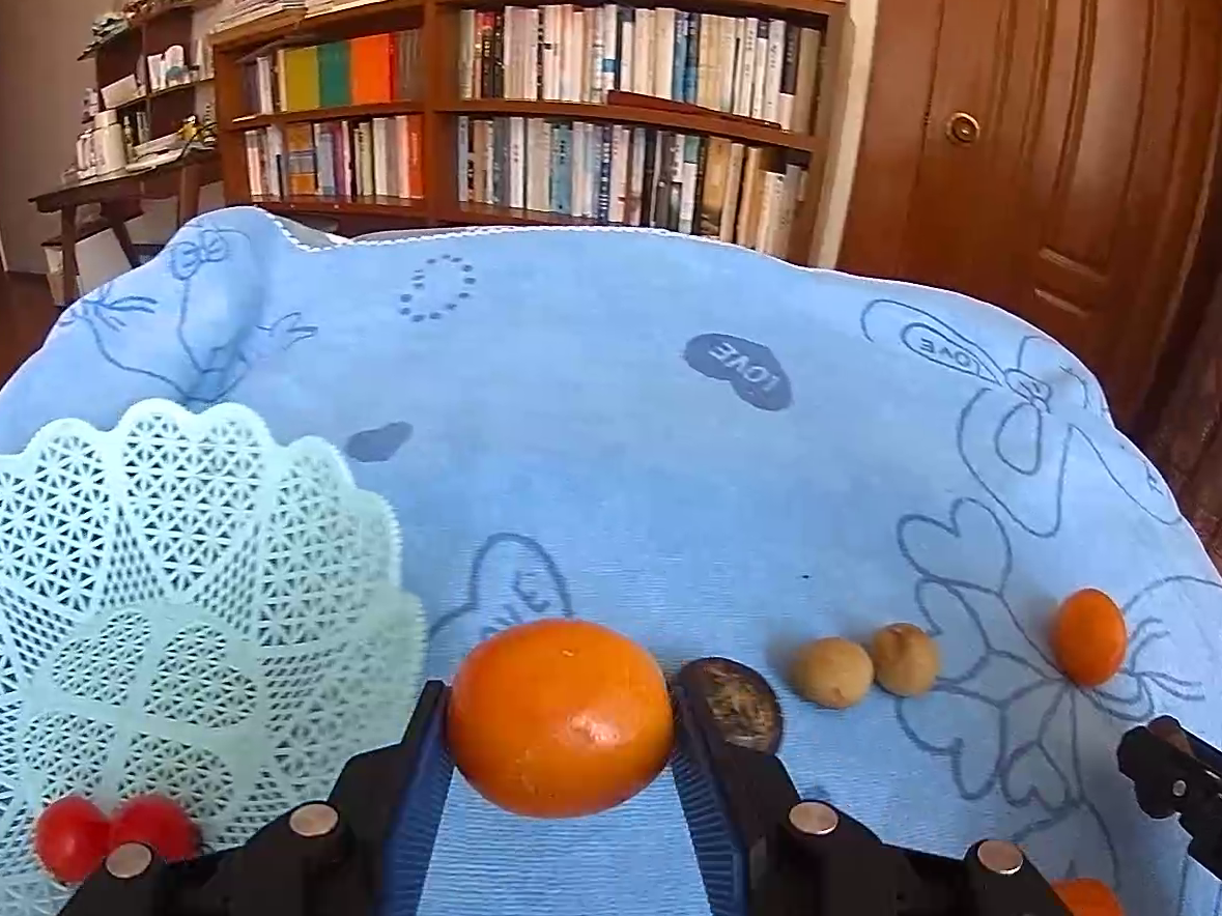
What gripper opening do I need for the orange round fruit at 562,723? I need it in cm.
3.8 centimeters.
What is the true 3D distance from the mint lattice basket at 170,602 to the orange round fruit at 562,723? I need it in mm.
189 millimeters.
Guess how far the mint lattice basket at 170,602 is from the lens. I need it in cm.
21.3 centimeters.
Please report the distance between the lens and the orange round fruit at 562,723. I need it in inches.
3.9 inches.
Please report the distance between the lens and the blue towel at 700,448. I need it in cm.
30.3 centimeters.
